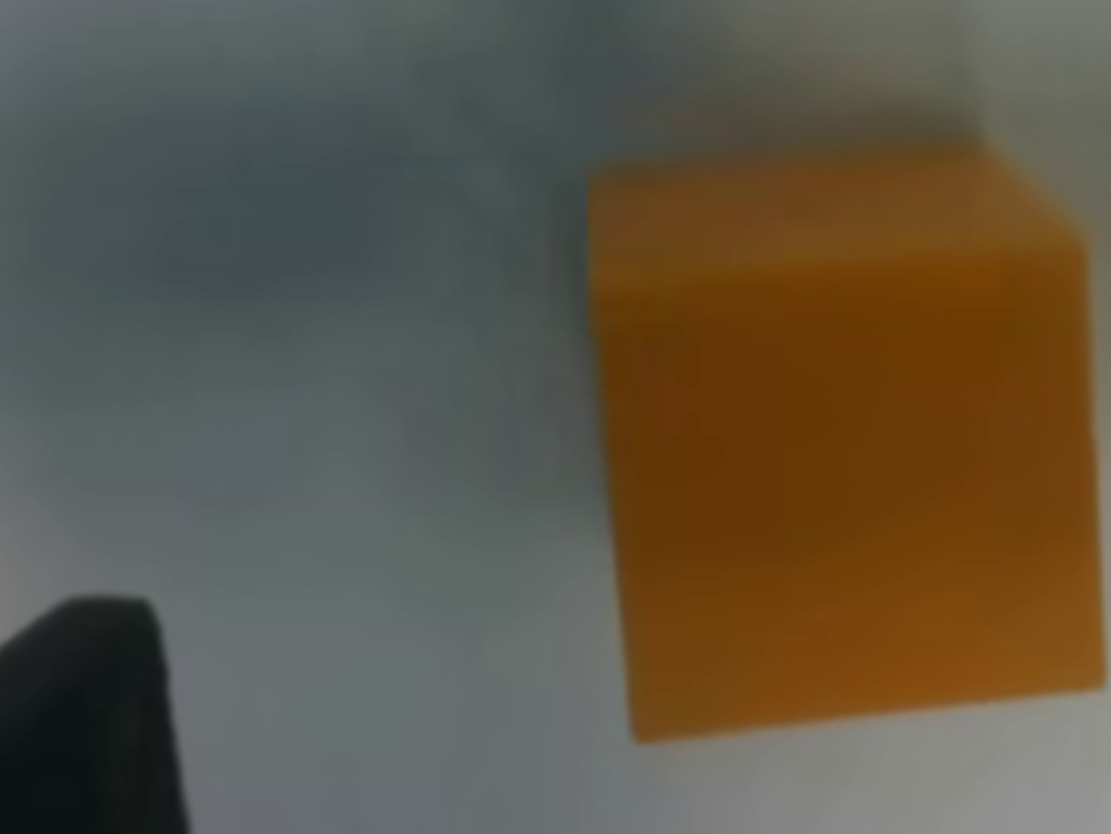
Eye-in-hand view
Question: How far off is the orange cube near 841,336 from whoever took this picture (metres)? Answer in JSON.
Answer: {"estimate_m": 0.156}

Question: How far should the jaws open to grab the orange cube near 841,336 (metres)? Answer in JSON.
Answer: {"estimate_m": 0.042}

